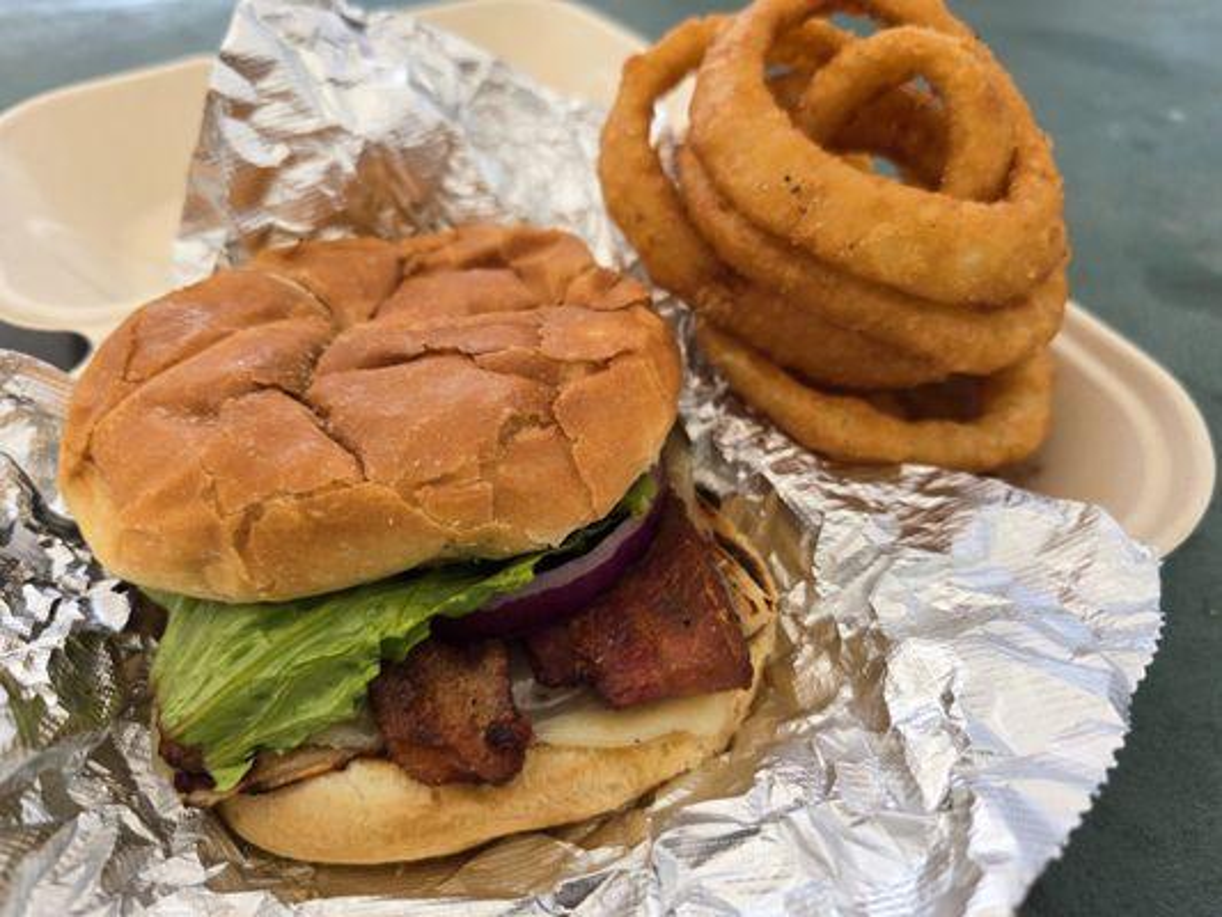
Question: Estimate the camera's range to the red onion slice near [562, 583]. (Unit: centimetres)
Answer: Its depth is about 31.9 centimeters.

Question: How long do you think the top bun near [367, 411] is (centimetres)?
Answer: Somewhere around 11.3 centimeters.

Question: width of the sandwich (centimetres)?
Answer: The sandwich: about 12.1 centimeters.

